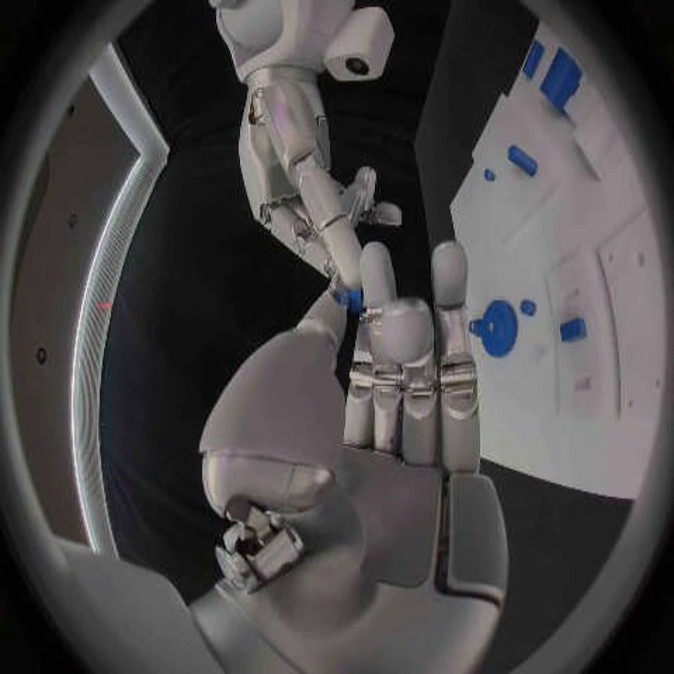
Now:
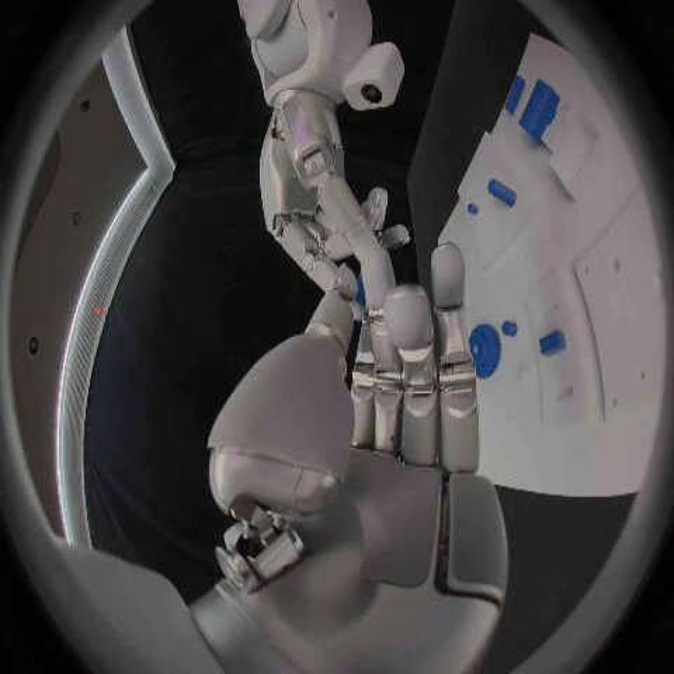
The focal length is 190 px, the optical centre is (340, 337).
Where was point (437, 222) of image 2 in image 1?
[449, 188]
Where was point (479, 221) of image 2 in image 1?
[497, 189]
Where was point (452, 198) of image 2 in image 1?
[466, 164]
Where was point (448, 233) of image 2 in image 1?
[461, 201]
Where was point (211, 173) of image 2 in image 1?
[207, 151]
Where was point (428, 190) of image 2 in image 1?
[438, 153]
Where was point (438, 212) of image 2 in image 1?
[450, 178]
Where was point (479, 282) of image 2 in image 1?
[496, 255]
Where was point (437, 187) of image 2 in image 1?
[448, 151]
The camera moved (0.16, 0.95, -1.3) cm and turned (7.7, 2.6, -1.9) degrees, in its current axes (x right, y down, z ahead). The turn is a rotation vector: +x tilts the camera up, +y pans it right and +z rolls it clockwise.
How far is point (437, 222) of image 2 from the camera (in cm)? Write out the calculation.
Same point in image 1: (449, 188)
Lens distortion: too large to triangulate
Depth by eye ≈ 38.6 cm
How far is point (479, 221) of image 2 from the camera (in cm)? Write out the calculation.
Same point in image 1: (497, 189)
Lens distortion: too large to triangulate
Depth by eye ≈ 21.4 cm
